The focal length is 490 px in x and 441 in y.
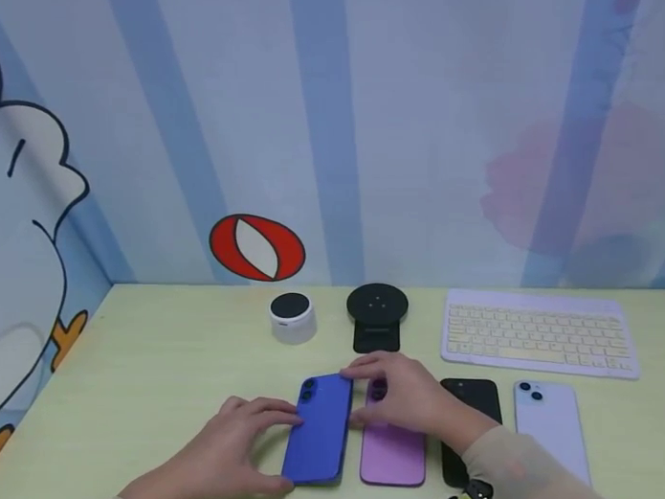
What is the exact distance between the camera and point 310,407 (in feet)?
1.91

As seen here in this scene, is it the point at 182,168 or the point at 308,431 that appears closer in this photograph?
the point at 308,431

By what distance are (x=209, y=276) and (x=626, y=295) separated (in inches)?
24.98

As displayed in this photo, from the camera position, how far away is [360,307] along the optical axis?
0.70 m

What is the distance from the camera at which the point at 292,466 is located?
0.53m

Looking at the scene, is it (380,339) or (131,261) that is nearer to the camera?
(380,339)

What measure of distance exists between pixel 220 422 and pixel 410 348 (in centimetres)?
27.1

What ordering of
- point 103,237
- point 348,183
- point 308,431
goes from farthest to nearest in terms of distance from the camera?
point 103,237 → point 348,183 → point 308,431

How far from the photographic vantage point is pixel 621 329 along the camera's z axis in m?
0.65

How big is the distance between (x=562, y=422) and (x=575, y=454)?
41mm

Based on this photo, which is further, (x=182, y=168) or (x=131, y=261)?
(x=131, y=261)

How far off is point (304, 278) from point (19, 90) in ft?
1.45

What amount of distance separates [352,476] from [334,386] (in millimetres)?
115

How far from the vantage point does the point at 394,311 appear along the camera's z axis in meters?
0.70

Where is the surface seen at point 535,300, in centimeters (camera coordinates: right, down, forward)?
(29.9, 8.3, 70.9)

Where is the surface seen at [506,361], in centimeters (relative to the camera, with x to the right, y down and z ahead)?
(22.4, 15.9, 61.9)

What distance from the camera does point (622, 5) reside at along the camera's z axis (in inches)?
18.82

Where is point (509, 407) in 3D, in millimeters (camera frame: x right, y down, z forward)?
(210, 207, 567)

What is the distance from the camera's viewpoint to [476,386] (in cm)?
59.3

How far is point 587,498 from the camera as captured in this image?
37.4 centimetres

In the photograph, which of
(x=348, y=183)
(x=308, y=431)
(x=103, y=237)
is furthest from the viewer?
(x=103, y=237)

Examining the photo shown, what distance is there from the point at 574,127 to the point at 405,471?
0.47 m

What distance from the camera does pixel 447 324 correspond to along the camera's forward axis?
0.68 m
